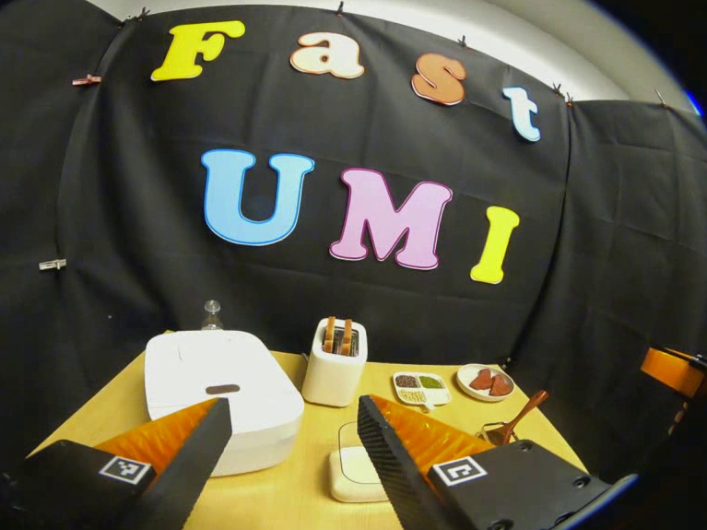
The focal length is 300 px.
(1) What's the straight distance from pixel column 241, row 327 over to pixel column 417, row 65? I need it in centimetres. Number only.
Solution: 115.2
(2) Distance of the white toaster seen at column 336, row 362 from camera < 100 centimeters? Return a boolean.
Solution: True
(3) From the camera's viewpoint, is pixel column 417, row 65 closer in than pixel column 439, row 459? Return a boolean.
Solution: False
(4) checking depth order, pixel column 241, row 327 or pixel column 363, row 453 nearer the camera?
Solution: pixel column 363, row 453
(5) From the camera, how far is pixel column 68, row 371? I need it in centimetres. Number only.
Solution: 57.4
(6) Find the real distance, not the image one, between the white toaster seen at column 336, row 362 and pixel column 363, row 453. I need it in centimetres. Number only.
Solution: 22.6
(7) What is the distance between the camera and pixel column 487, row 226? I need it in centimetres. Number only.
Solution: 84.8
